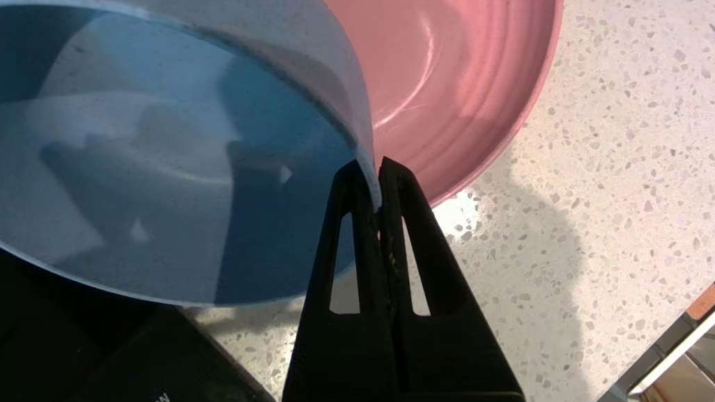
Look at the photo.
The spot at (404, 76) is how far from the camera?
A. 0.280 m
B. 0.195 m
B.
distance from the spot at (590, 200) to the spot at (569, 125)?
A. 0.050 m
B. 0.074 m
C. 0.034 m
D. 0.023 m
C.
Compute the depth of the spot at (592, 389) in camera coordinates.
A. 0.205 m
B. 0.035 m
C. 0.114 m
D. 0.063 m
A.
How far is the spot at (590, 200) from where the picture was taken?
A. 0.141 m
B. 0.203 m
B.
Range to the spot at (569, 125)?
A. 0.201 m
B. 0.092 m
A.
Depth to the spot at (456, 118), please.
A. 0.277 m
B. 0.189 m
B.
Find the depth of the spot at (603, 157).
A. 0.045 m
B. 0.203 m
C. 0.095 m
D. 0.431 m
B.
